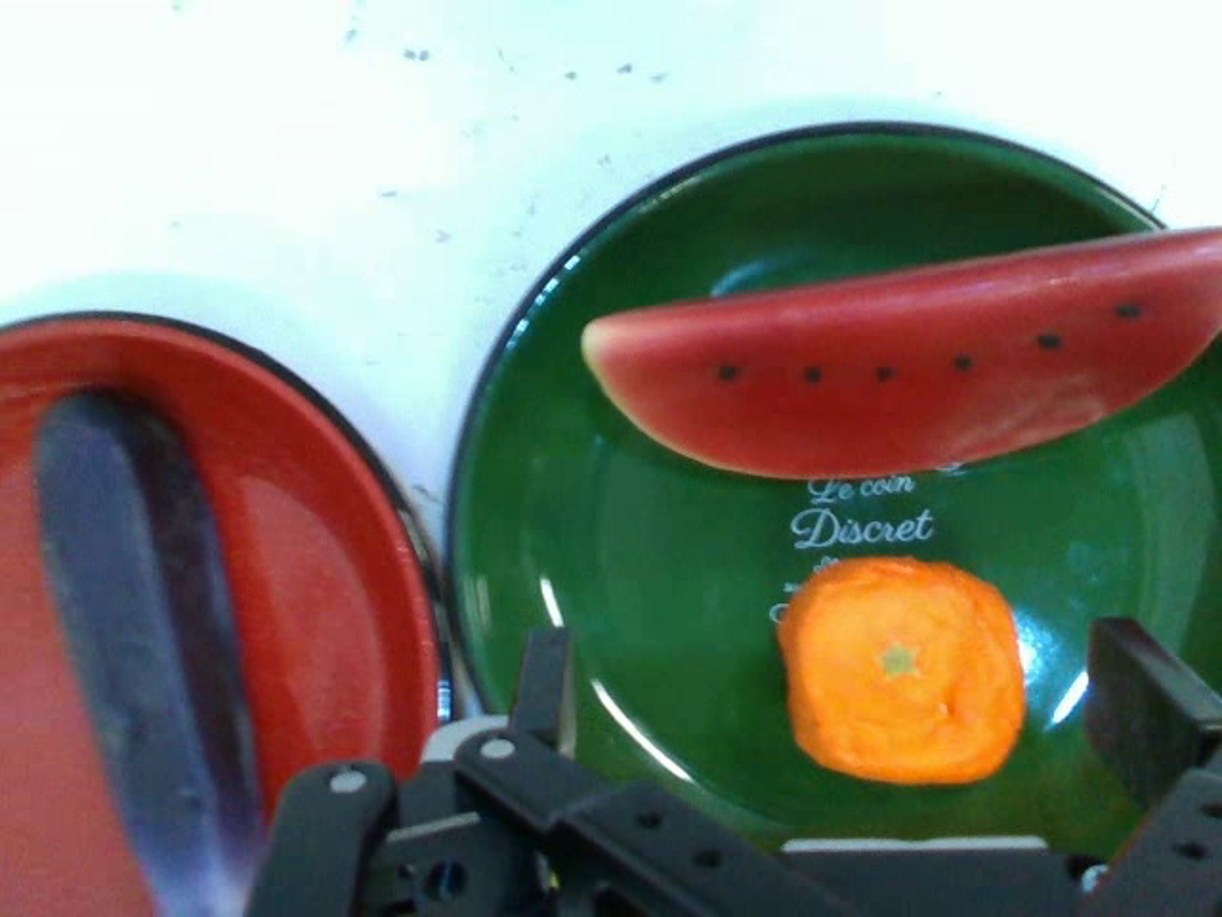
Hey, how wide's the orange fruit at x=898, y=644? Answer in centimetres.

5.6 centimetres

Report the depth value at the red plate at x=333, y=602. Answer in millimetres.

362 millimetres

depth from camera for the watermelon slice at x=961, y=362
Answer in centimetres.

27.2 centimetres

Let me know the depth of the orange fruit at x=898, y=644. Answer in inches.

11.0 inches

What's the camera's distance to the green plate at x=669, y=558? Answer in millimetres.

342 millimetres

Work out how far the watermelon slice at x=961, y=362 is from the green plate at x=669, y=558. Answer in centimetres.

10.9 centimetres

